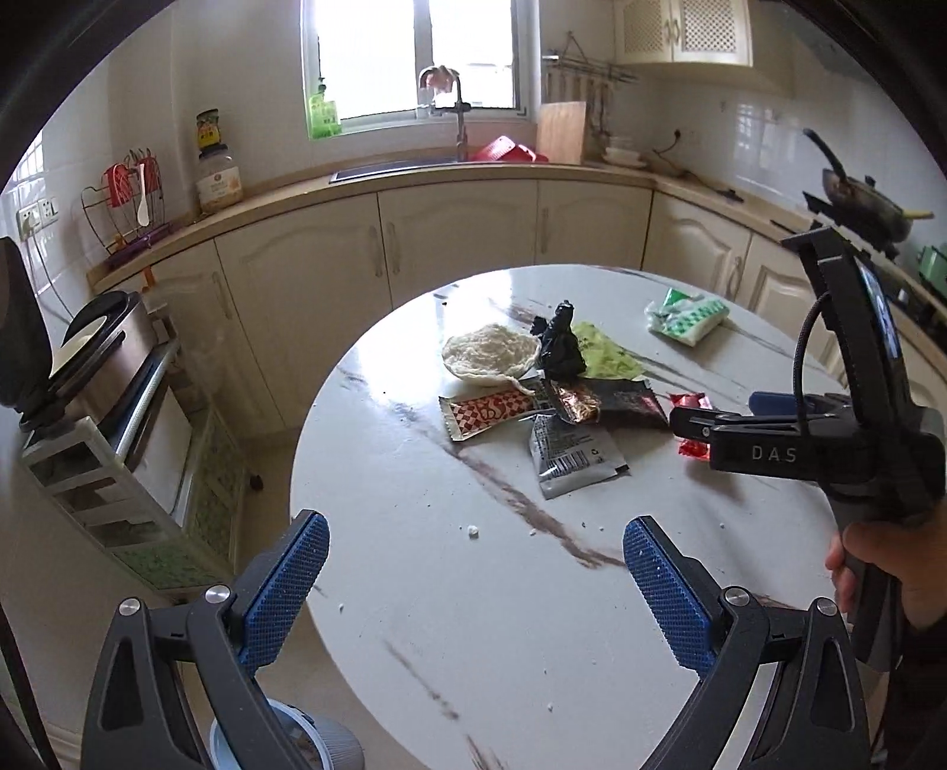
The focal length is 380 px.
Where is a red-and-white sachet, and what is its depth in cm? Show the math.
Position in the image: (489, 415)
Opposite edges: (443, 420), (537, 409)
Apparent size = √((537 − 443)² + (420 − 409)²) = 95 px
Actual size ≈ 6.4 cm
Depth = focal length × actual size / apparent size = 380 × 6.4 / 95 = 25.6 cm
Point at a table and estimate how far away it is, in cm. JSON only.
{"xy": [415, 622], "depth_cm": 15.5}
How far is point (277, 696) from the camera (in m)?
0.59
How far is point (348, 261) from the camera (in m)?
0.82
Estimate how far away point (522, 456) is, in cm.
22.7
